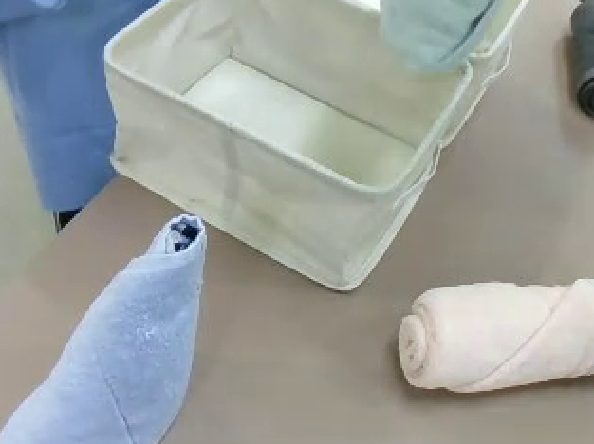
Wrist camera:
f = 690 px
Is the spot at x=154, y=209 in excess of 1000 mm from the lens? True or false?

false

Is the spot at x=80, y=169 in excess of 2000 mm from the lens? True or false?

false

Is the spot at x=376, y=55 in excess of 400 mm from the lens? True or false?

true

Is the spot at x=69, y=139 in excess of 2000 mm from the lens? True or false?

false

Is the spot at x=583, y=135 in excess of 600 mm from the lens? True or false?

true

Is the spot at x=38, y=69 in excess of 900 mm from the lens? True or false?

false

